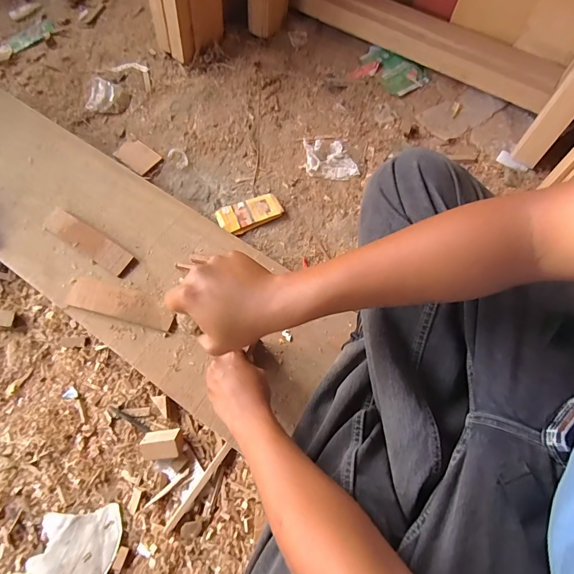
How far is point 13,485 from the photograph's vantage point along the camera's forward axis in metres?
0.564

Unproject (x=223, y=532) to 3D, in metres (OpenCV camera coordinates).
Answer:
(-0.093, 0.358, 0.542)

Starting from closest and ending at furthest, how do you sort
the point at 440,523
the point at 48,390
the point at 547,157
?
the point at 440,523 → the point at 48,390 → the point at 547,157

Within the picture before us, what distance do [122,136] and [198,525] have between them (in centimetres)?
76.9

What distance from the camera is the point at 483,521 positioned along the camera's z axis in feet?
1.019

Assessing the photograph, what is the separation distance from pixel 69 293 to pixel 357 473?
53.3 centimetres

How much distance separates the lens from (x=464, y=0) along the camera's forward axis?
31.06 inches

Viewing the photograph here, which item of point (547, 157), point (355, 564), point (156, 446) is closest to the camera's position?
point (355, 564)

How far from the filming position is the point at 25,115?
0.776m

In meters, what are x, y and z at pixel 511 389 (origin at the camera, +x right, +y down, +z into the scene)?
(0.218, 0.100, 0.360)

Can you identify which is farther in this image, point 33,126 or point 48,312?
point 33,126

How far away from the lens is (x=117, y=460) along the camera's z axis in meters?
0.582

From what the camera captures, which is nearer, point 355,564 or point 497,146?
point 355,564

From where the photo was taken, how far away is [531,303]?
0.396 metres

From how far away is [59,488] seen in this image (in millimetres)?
566

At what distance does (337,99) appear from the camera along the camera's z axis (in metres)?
0.850

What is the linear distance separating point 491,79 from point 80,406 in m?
1.028

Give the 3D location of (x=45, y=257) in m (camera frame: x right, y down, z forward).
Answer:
(-0.424, -0.053, 0.652)

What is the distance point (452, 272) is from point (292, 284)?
0.141 m

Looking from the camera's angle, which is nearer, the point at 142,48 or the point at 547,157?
the point at 547,157

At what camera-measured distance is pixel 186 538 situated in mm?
539

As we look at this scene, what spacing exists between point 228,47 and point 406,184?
707 millimetres

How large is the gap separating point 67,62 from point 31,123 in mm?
238
